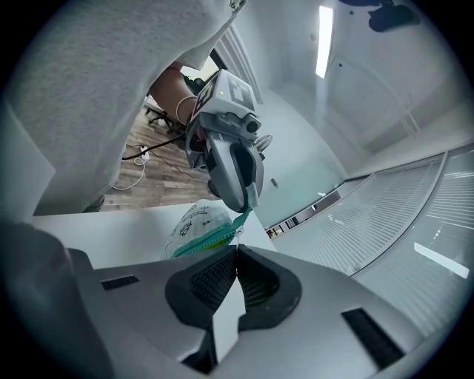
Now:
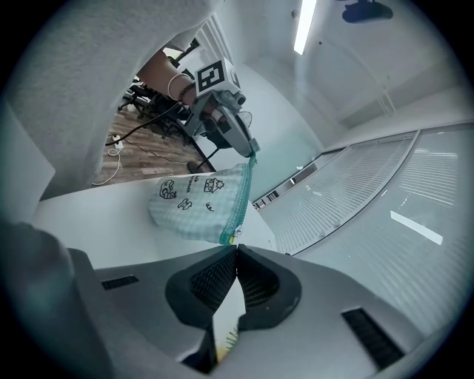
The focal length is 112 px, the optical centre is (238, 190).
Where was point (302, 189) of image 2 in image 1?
[324, 218]
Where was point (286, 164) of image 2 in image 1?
[307, 190]
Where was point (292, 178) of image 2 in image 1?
[313, 204]
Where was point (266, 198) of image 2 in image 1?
[284, 224]
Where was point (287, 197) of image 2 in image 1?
[308, 226]
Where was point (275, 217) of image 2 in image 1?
[291, 249]
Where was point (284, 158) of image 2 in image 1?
[305, 184]
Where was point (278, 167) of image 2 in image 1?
[299, 193]
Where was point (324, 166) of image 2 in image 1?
[347, 195]
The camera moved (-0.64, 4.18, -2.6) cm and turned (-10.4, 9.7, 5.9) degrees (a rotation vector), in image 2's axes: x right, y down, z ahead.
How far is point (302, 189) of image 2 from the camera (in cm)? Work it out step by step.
Same point in image 1: (324, 218)
Lens distortion: too large to triangulate
Depth by eye ~ 125.4 cm
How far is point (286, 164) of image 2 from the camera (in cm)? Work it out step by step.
Same point in image 1: (307, 190)
Lens distortion: too large to triangulate
Depth by eye ~ 225.0 cm
